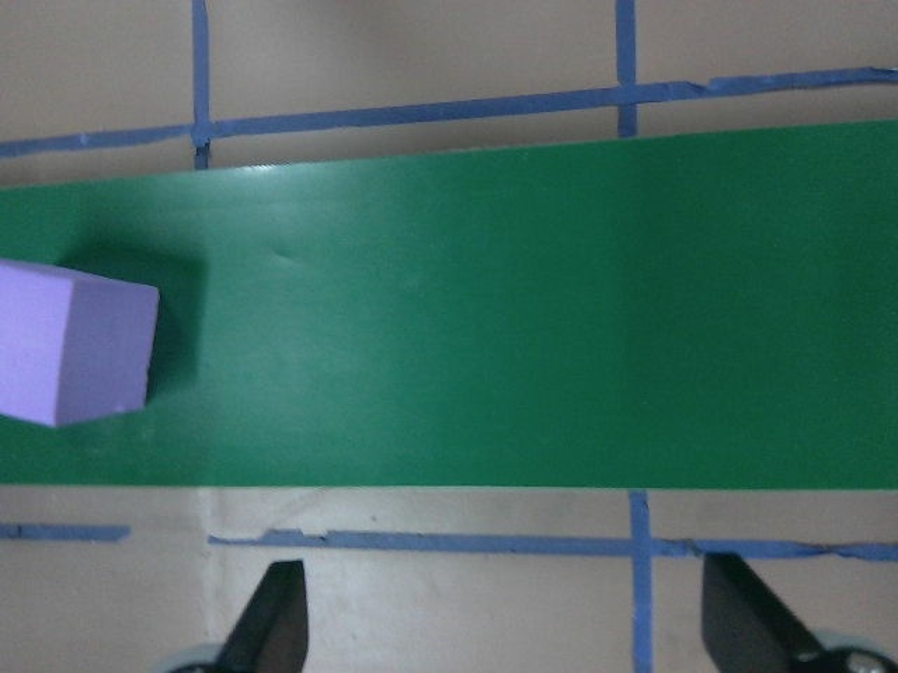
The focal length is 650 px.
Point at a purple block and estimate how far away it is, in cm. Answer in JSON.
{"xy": [70, 344], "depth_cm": 26.9}
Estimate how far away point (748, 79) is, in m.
0.334
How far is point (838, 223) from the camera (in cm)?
26.6
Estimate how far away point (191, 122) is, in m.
0.386
